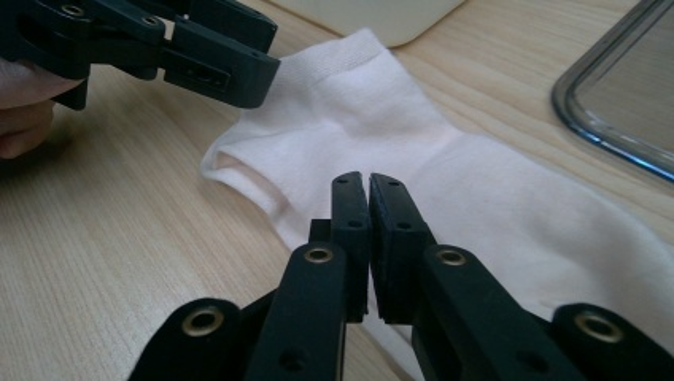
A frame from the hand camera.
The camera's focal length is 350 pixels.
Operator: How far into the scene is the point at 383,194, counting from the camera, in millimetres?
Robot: 86 millimetres from the camera.
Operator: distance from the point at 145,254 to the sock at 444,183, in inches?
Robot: Approximately 4.9 inches.
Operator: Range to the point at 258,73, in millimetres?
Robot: 138 millimetres from the camera.
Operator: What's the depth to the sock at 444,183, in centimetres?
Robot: Depth: 13.0 centimetres.
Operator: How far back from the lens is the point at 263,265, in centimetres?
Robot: Roughly 13.5 centimetres from the viewpoint.
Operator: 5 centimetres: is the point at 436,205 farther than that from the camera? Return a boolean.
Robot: true
